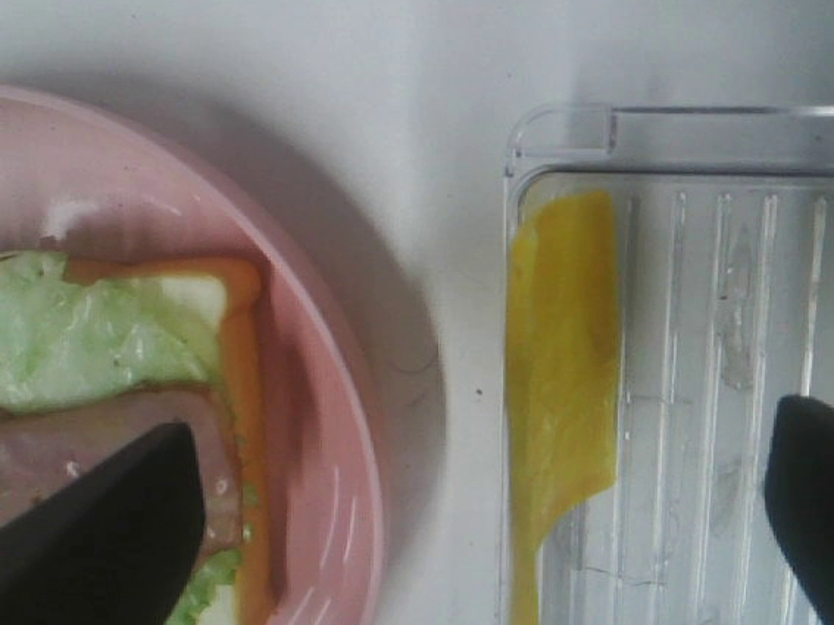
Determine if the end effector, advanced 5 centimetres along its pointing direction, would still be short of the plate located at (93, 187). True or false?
true
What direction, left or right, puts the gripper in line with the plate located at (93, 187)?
left
